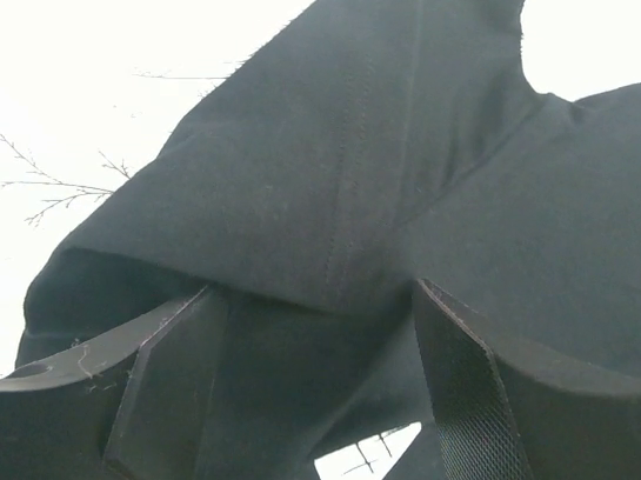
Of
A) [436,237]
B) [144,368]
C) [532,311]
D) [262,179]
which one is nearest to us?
[144,368]

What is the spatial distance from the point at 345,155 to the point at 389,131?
0.02 m

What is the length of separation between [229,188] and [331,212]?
0.109 feet

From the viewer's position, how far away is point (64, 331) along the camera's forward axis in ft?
0.43

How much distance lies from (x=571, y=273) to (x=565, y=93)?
7.5 cm

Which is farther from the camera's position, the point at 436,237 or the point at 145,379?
the point at 436,237

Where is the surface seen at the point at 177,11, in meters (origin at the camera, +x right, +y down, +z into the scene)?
(-0.045, -0.071, 0.141)

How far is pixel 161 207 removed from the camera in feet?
0.42

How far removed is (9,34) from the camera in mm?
132

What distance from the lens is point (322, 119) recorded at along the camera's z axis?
0.494ft

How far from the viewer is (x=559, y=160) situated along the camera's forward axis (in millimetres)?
179

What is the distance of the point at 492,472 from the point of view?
79 mm

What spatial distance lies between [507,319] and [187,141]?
136 millimetres

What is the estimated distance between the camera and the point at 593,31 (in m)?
0.18

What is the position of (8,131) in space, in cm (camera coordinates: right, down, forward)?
(-9.6, -3.3, 14.0)

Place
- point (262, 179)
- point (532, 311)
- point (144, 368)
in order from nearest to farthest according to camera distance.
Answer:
point (144, 368), point (262, 179), point (532, 311)

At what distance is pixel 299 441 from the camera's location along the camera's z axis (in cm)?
15.8

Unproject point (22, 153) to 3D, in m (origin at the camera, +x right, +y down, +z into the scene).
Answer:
(-0.093, -0.027, 0.143)

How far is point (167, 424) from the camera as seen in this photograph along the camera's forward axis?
3.75 inches

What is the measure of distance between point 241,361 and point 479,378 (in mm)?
84

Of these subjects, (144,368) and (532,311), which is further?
(532,311)

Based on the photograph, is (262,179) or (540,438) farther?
(262,179)

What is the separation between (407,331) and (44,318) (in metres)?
0.11
